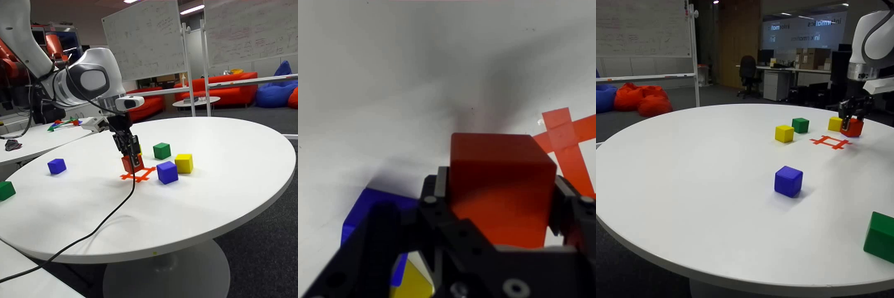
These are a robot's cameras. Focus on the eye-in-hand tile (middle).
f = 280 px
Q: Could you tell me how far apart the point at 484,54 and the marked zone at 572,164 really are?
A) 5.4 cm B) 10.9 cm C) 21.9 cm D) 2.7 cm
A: B
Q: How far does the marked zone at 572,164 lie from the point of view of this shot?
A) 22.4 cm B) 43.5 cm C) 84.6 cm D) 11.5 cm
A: A
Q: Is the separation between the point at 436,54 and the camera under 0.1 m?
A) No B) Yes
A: A
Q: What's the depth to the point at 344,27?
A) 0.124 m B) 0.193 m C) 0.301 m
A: B
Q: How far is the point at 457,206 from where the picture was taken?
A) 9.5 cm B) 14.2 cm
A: B
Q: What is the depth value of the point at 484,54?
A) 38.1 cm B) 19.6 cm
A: B
